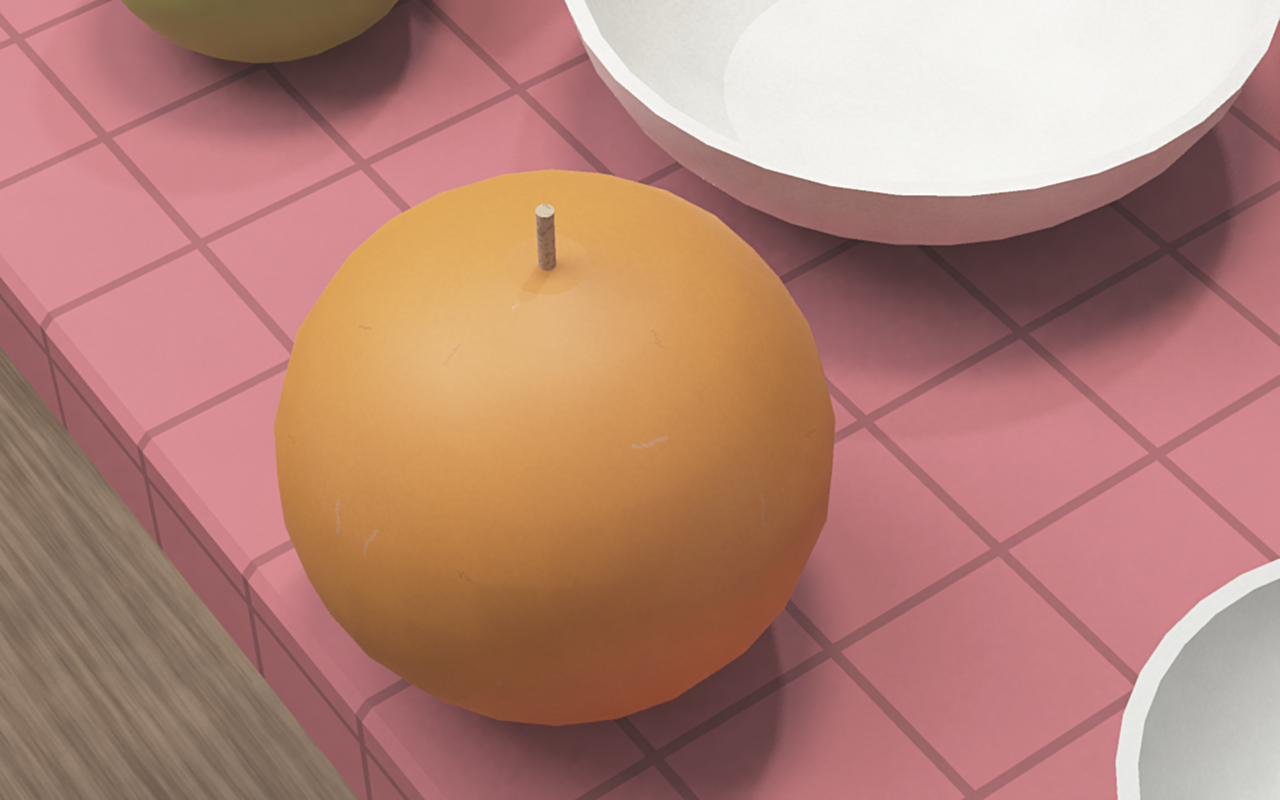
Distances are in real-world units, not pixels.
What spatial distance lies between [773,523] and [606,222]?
0.048 meters

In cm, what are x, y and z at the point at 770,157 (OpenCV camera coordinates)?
(2.1, -3.9, 46.7)

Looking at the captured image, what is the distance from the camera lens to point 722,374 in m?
0.395

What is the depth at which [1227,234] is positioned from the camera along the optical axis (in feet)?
1.665

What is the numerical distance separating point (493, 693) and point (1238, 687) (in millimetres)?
109

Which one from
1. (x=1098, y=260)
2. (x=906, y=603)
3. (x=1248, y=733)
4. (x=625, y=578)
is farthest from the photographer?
(x=1098, y=260)

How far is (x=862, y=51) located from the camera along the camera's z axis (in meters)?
0.534

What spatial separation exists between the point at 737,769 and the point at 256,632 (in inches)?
3.41

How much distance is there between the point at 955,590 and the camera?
455mm

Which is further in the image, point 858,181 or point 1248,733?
point 858,181

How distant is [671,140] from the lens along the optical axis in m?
0.478

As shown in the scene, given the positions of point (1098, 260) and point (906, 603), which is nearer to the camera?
point (906, 603)

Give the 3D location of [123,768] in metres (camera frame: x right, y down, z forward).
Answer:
(-0.268, 0.191, 1.517)

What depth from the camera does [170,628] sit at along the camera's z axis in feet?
5.177

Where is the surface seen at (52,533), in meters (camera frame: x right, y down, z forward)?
(-0.327, 0.074, 1.623)

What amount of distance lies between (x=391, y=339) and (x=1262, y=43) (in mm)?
170

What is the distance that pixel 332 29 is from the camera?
51.7 centimetres

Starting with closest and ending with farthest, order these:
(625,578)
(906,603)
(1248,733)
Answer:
(625,578), (1248,733), (906,603)

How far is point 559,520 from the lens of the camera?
1.269 feet

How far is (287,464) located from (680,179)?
0.130 metres

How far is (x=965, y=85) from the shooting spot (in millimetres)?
528

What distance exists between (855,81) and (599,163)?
49 millimetres
